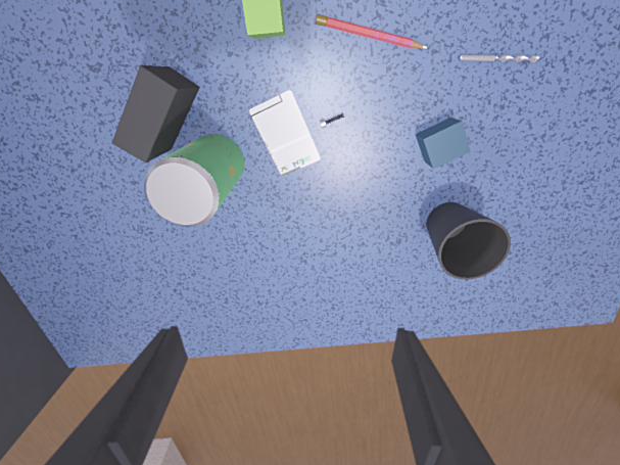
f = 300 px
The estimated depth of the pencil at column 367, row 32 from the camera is 0.306 m.
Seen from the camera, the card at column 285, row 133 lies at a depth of 0.360 m.
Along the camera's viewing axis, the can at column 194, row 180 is 0.263 m out.
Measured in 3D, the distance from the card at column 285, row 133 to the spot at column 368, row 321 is 0.323 m.
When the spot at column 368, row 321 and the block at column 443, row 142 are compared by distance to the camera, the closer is the block at column 443, row 142.
